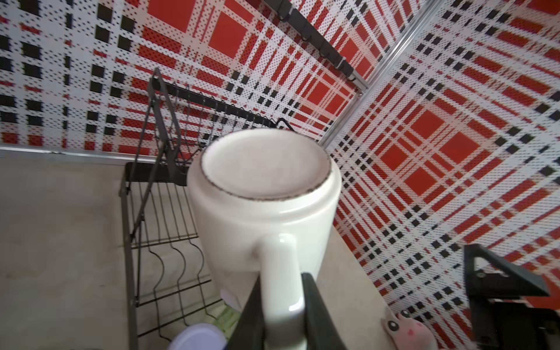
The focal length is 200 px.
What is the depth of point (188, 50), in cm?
42.8
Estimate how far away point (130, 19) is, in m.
0.350
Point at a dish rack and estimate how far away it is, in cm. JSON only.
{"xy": [172, 292], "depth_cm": 33.9}
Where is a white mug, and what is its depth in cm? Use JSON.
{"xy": [263, 180], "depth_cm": 9.1}
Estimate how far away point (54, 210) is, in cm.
33.2
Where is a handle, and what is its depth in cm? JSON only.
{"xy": [281, 277], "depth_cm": 7.0}
